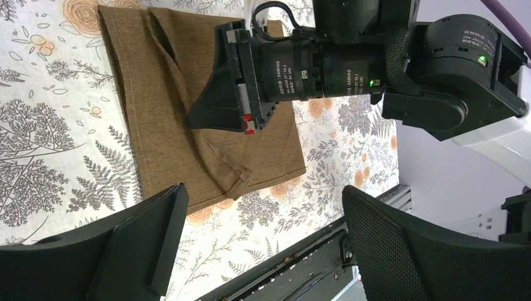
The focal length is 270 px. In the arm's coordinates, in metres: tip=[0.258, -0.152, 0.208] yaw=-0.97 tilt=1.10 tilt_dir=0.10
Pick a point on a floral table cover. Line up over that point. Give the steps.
Floral table cover: pixel (69, 179)
Going straight down, the gripper lands at: (141, 174)
Gap right in the image ≈ -0.065 m
Gap up in the image ≈ -0.003 m
Image right, in the arm's axes = (cos(yaw), sin(yaw)) = (cos(-0.97), sin(-0.97)) = (0.565, -0.825)
Image up, in the arm's axes = (-sin(yaw), cos(yaw)) = (0.825, 0.565)
Move = gap right × image right + gap up × image up = -0.065 × (0.565, -0.825) + (-0.003) × (0.825, 0.565) = (-0.039, 0.052) m
Target = tip + move = (0.258, -0.152) + (-0.039, 0.052) = (0.219, -0.100) m
Distance to move = √((-0.039)² + 0.052²) = 0.065 m
Already lined up (within 0.02 m)? 0.065 ≥ 0.02, so no
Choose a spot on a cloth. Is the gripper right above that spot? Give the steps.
Cloth: pixel (227, 164)
Going straight down, the gripper lands at: (141, 174)
Gap right in the image ≈ 0.113 m
Gap up in the image ≈ 0.009 m
Image right, in the arm's axes = (cos(yaw), sin(yaw)) = (cos(-0.97), sin(-0.97)) = (0.565, -0.825)
Image up, in the arm's axes = (-sin(yaw), cos(yaw)) = (0.825, 0.565)
Move = gap right × image right + gap up × image up = 0.113 × (0.565, -0.825) + 0.009 × (0.825, 0.565) = (0.071, -0.088) m
Target = tip + move = (0.258, -0.152) + (0.071, -0.088) = (0.329, -0.240) m
Distance to move = √(0.071² + (-0.088)²) = 0.113 m
Lined up (within 0.02 m)? 0.113 ≥ 0.02, so no
